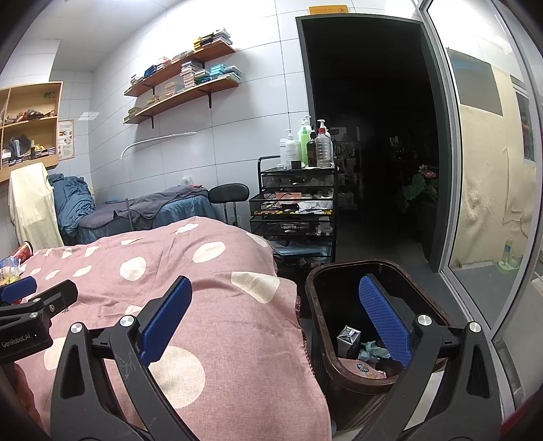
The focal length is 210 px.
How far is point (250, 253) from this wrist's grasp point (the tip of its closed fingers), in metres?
0.291

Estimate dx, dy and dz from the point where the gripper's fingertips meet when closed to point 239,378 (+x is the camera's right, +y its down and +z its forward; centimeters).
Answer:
(-3.3, 10.2, 1.2)

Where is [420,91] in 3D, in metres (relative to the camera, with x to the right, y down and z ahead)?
(2.135, -1.873, 2.076)

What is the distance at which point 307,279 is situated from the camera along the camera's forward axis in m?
0.381

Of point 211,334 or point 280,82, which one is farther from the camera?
point 280,82

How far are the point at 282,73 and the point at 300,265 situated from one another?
4.058 feet

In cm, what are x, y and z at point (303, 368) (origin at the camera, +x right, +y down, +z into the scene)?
(3.2, 17.2, 19.5)

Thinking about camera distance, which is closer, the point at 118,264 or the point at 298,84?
the point at 118,264

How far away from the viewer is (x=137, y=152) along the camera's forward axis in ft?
5.645

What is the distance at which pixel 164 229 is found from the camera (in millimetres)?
557

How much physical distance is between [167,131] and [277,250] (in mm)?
1497

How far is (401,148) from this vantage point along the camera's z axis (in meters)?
2.502

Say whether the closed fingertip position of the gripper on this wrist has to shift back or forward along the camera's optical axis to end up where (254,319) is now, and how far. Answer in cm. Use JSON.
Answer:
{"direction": "forward", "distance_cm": 9.2}

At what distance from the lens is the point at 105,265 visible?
1.222ft

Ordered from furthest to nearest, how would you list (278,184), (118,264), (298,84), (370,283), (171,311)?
(298,84) → (278,184) → (118,264) → (370,283) → (171,311)

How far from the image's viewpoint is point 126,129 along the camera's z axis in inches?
66.86

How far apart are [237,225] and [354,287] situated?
1.183 metres

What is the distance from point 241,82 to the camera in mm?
1266

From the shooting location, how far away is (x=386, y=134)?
8.299ft

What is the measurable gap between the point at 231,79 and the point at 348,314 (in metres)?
1.453

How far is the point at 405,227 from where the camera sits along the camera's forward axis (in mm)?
2333

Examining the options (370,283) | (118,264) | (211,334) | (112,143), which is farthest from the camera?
(112,143)

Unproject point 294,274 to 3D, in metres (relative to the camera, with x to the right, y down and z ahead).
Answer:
(0.083, 0.243, 0.889)

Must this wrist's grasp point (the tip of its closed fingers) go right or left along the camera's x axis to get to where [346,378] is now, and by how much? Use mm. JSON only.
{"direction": "right", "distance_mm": 78}

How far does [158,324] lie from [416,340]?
10.1 cm

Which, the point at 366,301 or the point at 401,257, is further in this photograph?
the point at 401,257

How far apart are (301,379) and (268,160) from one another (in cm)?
134.8
